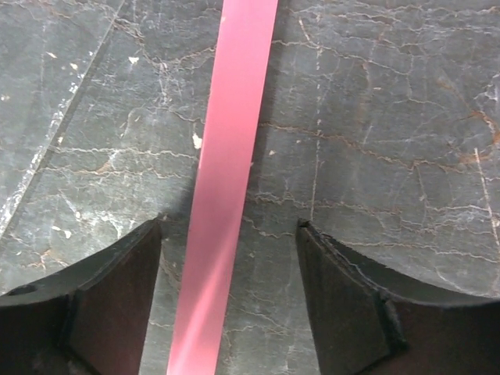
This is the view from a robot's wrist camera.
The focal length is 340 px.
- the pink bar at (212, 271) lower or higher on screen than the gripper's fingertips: lower
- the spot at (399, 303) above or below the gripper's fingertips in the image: below
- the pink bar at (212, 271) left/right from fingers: left by 0.007 meters
